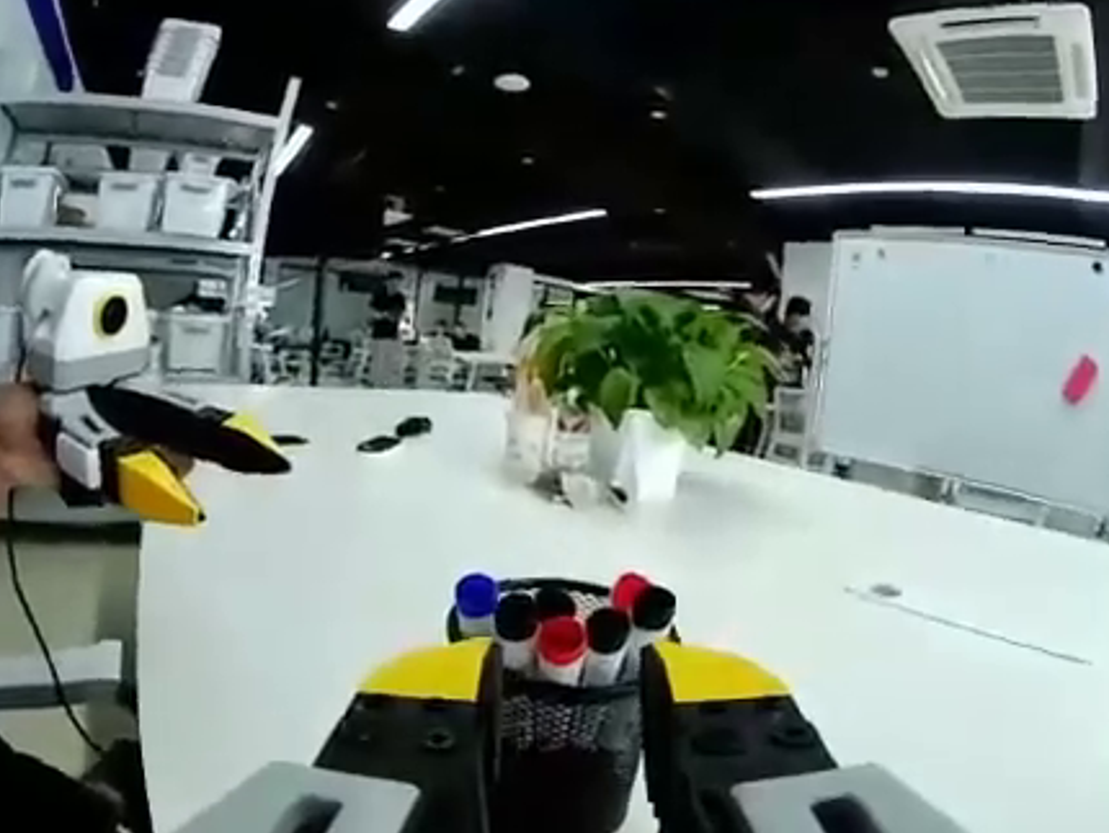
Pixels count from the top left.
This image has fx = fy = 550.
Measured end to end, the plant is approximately 34.9 cm.
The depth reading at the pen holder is 15.8 cm.
